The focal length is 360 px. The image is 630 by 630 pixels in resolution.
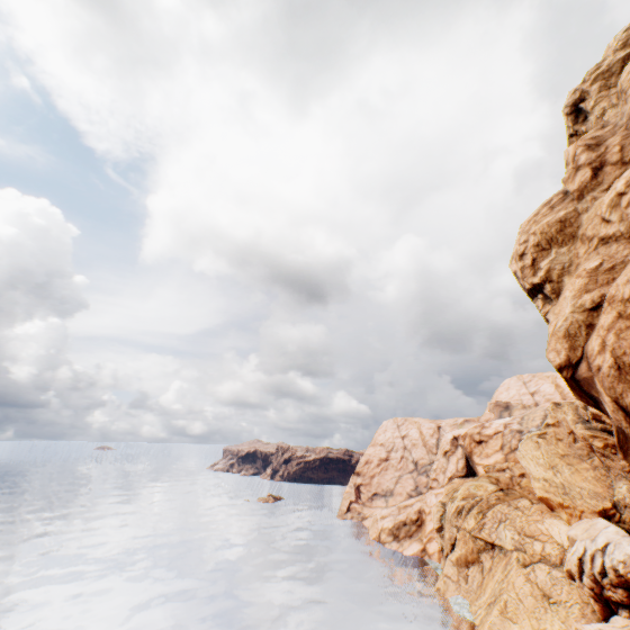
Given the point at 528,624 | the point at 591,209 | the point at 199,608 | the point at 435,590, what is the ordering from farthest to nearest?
the point at 435,590, the point at 199,608, the point at 528,624, the point at 591,209

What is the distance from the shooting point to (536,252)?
12.0 m

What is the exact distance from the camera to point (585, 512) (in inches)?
1850

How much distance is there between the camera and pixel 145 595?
50398 millimetres

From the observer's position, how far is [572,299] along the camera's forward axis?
9018 millimetres

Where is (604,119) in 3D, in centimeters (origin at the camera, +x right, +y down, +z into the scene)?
(1043, -702, 1308)

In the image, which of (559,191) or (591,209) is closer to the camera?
(591,209)

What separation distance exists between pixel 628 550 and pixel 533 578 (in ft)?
43.6

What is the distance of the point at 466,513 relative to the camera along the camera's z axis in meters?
60.4

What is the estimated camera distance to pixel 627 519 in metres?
42.6

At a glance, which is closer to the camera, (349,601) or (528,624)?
(528,624)

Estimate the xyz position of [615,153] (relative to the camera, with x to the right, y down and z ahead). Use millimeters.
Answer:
(8346, -4475, 10079)

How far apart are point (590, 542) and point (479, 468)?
3518cm

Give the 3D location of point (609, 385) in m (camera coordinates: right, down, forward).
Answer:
(5.99, 1.44, 7.40)

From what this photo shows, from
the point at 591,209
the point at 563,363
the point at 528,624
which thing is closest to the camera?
the point at 563,363

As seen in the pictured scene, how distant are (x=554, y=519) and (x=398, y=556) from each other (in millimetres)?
30814

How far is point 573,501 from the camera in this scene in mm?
48962

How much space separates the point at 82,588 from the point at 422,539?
59461 millimetres

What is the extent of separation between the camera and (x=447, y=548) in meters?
60.3

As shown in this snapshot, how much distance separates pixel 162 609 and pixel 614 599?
174 ft

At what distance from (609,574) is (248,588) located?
151 feet

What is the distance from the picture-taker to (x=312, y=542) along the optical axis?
7647 centimetres

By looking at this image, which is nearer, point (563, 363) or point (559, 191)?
point (563, 363)
